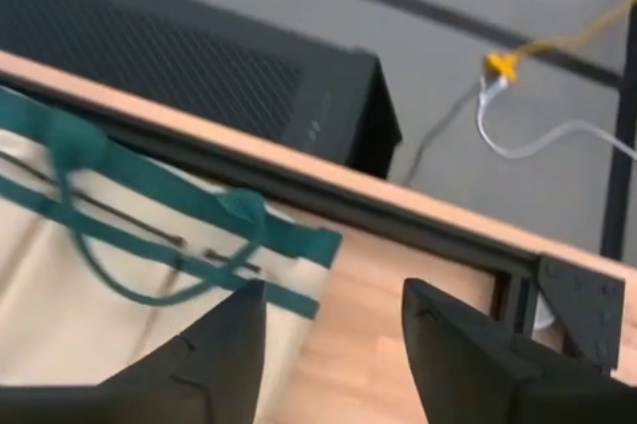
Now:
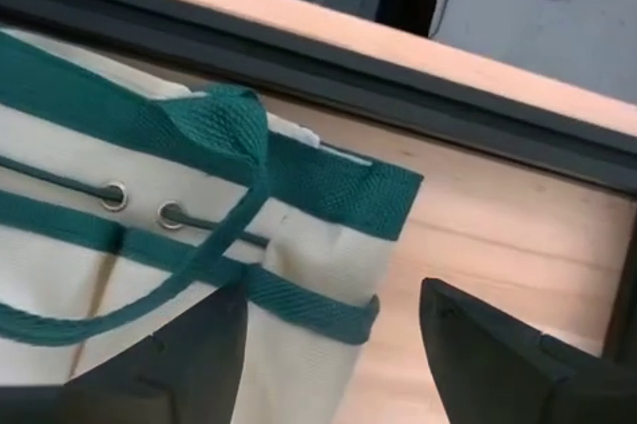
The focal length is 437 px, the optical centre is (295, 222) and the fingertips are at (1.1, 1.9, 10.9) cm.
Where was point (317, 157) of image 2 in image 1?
[290, 225]
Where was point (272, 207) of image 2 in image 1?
[261, 251]
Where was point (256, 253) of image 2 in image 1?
[252, 273]
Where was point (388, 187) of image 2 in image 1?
[325, 240]
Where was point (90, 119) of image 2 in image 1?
[176, 201]
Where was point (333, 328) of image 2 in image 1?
[297, 314]
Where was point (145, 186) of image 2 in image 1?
[195, 237]
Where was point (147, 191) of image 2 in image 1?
[196, 240]
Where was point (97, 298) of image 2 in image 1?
[167, 289]
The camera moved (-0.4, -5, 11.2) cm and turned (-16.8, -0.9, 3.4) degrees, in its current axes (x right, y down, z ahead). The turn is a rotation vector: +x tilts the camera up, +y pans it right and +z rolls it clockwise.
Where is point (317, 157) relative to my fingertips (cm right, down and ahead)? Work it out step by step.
In image 1: (290, 225)
Lens distortion: small
Without the rotation = (290, 225) rotated by (16.8, 0.9, -3.4) degrees = (293, 94)
Disparity in y = 94 - 157 = -63 px
Pixels from centre = 94 - 222 = -128 px
Depth = (focal length · move down - pixels from centre · move ahead) / disparity = (437 · (-5) - (-128) · 11.2) / (-63) = (-2185 - (-1433.6)) / (-63) = -751.4 / (-63) = 11.9 cm
Right of the camera = (x - centre x) · depth / focal length = (317 - 295) · 11.9 / 437 = 0.6 cm
Down from the camera = (y - centre y) · depth / focal length = (157 - 222) · 11.9 / 437 = -1.8 cm
From the fingertips = (right, down, depth) - fingertips = (0.6, -1.8, 11.9) - (1.1, 1.9, 10.9) = (-0.5, -3.7, 1.0) cm
Between the fingers? no
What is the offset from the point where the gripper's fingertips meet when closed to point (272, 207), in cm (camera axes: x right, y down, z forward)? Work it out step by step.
In image 1: (261, 251)
Lens distortion: small
Without the rotation = (261, 251) rotated by (16.8, 0.9, -3.4) degrees = (265, 123)
Disparity in y = 123 - 207 = -84 px
Pixels from centre = 123 - 222 = -99 px
Depth = (focal length · move down - pixels from centre · move ahead) / disparity = (437 · (-5) - (-99) · 11.2) / (-84) = (-2185 - (-1108.8)) / (-84) = -1076.2 / (-84) = 12.8 cm
Right of the camera = (x - centre x) · depth / focal length = (272 - 295) · 12.8 / 437 = -0.7 cm
Down from the camera = (y - centre y) · depth / focal length = (207 - 222) · 12.8 / 437 = -0.4 cm
From the fingertips = (right, down, depth) - fingertips = (-0.7, -0.4, 12.8) - (1.1, 1.9, 10.9) = (-1.8, -2.3, 1.9) cm
Between the fingers? no
